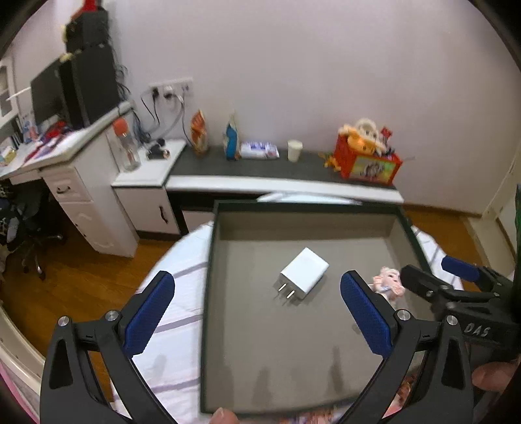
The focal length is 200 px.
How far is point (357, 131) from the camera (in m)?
0.756
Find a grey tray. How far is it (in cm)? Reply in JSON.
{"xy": [274, 354], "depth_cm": 17.6}
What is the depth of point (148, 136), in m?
0.994
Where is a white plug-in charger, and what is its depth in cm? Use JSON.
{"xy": [299, 277], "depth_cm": 21.6}
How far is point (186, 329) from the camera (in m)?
0.190
